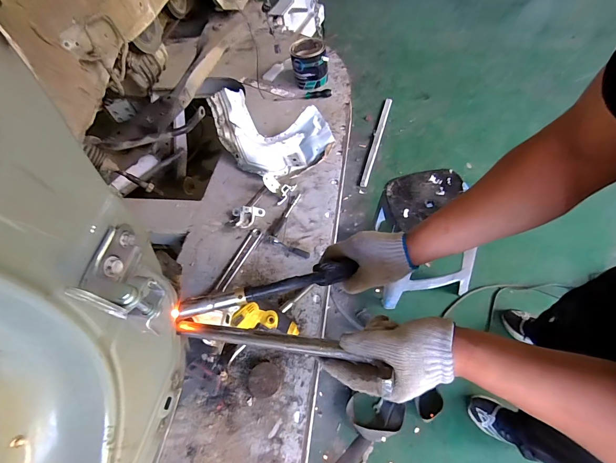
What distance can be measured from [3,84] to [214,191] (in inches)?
38.16

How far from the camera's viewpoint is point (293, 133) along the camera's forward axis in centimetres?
123.3

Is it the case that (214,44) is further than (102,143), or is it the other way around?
(214,44)

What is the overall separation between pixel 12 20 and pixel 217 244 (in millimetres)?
681

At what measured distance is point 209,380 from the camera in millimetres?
804

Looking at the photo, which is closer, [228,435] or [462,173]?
[228,435]

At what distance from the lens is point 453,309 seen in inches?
52.06

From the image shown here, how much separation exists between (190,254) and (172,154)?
877 millimetres

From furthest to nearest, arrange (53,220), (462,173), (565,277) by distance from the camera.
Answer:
(462,173) → (565,277) → (53,220)

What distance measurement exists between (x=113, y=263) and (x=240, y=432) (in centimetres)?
61.9

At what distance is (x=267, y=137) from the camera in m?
1.29

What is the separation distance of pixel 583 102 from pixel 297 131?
38.49 inches

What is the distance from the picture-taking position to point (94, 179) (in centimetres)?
29.4

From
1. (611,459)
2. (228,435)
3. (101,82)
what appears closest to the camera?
(611,459)

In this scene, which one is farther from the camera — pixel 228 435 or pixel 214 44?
pixel 214 44

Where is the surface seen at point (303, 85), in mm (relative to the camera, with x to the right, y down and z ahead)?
(-23, -658, 1440)

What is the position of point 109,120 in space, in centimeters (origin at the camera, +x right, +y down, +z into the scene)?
(-115.6, -64.6, 185.5)

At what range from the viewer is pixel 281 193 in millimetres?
1102

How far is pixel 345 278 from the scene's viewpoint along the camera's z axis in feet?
1.58

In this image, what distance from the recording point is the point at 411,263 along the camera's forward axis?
47.3 cm

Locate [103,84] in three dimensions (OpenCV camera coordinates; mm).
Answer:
(-425, -305, 662)

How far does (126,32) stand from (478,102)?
6.327 ft

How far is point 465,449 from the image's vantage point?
1.11m
